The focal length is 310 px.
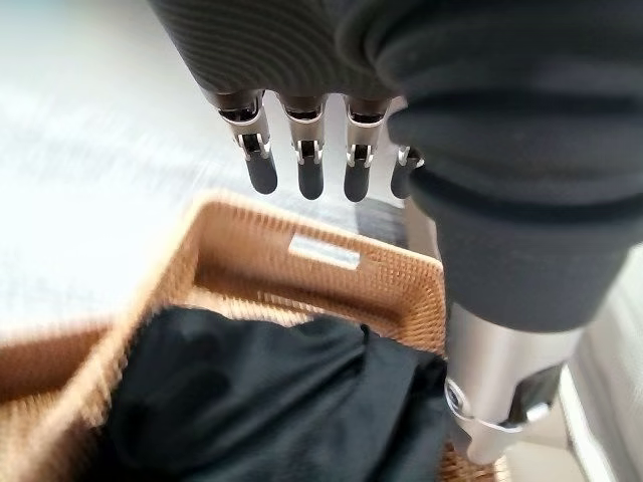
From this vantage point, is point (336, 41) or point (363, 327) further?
point (363, 327)

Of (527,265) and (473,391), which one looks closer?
(527,265)

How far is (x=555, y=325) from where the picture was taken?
0.067 m

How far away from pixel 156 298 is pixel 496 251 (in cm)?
26.1

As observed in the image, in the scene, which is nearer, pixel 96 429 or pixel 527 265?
pixel 527 265

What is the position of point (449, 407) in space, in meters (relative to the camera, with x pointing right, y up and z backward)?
(0.039, -0.048, -0.102)

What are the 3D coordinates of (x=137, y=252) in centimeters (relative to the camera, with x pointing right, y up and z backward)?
(-22.0, 0.8, -36.4)

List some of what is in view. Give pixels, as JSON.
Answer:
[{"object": "dark garment", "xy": [261, 403]}]

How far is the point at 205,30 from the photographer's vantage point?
0.238ft

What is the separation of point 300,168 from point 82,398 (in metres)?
0.181

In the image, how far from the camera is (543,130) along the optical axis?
0.151 ft

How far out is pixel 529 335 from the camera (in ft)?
0.233

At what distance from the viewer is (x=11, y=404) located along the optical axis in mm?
259

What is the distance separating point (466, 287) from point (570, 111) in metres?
0.039

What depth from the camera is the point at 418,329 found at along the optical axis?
399 millimetres

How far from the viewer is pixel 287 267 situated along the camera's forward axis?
1.278 ft

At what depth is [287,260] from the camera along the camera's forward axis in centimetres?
38.3

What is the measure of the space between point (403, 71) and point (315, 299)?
382 mm
